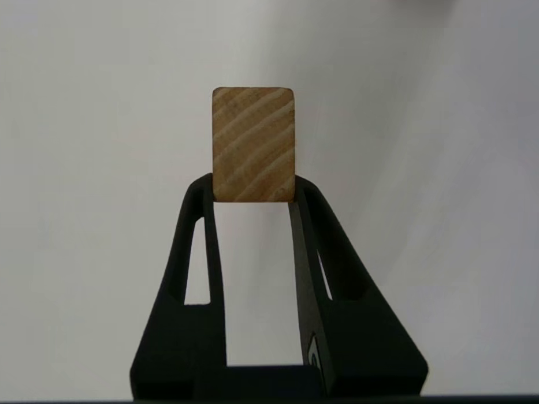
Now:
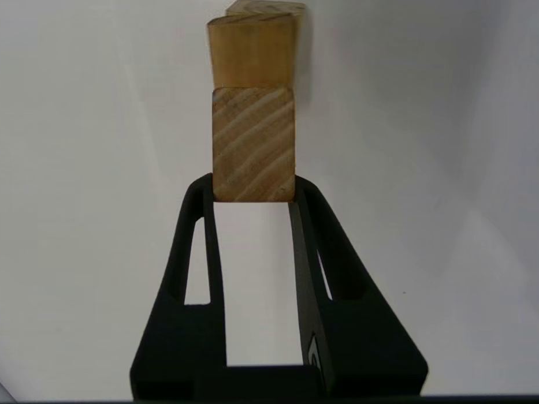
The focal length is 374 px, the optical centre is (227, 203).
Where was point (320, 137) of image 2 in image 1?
[460, 8]
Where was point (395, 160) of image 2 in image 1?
[525, 48]
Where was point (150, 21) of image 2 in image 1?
out of view
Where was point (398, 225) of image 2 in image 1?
[501, 132]
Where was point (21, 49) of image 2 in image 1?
out of view
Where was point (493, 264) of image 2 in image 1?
out of view
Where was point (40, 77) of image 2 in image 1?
out of view
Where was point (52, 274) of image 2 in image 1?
[75, 160]
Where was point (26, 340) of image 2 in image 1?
out of view
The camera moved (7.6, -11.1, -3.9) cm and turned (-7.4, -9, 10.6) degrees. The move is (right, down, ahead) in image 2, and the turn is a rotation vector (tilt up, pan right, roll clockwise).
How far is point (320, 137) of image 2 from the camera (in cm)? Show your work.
Match in image 1: (460, 8)
Lens distortion: small
Corrected for the turn = (460, 8) rotated by (7.4, 9, -10.6) degrees = (524, -144)
Shift in y = -144 − 137 = -281 px
Pixels from centre = -144 − 203 = -347 px
Depth = (focal length × move down − pixels from centre × move ahead) / shift = (374 × (-11.1) − (-347) × (-3.9)) / (-281) = (-4151.4 − 1353.3) / (-281) = -5504.7 / (-281) = 19.6 cm
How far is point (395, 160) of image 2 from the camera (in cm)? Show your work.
Match in image 1: (525, 48)
Lens distortion: small
Corrected for the turn = (525, 48) rotated by (7.4, 9, -10.6) degrees = (618, -117)
Shift in y = -117 − 160 = -277 px
Pixels from centre = -117 − 203 = -320 px
Depth = (focal length × move down − pixels from centre × move ahead) / shift = (374 × (-11.1) − (-320) × (-3.9)) / (-277) = (-4151.4 − 1248) / (-277) = -5399.4 / (-277) = 19.5 cm
